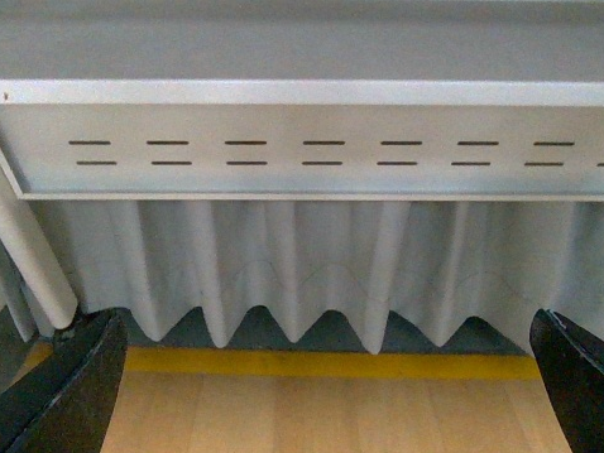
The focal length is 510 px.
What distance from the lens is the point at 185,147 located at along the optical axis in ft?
1.806

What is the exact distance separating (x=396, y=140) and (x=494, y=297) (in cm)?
37.7

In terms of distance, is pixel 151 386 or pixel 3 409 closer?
pixel 3 409

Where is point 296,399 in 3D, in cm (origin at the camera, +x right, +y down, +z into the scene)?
(-0.9, 25.3, 74.8)

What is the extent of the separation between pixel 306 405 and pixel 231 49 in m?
0.527

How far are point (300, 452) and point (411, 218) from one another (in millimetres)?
361

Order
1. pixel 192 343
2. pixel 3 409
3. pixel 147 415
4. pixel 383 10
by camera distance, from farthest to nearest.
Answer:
pixel 192 343, pixel 147 415, pixel 383 10, pixel 3 409

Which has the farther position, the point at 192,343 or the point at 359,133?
the point at 192,343

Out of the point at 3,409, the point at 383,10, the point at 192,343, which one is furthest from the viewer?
the point at 192,343

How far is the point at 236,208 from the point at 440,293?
339 millimetres

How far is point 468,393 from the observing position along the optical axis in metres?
0.760

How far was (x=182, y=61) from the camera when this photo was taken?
386 mm

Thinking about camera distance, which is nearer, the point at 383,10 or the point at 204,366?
the point at 383,10

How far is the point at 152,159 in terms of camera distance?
0.550 m

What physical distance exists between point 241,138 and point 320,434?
16.93 inches

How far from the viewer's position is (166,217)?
723mm

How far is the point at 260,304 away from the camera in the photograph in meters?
0.817

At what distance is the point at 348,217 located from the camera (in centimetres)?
72.8

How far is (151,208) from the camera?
2.286ft

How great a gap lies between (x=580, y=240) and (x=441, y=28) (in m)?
0.413

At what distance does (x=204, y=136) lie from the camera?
0.547 m

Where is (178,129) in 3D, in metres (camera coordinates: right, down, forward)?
(-0.135, -0.106, 0.541)

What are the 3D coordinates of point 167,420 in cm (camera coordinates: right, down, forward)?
(-19.2, 27.6, 71.6)
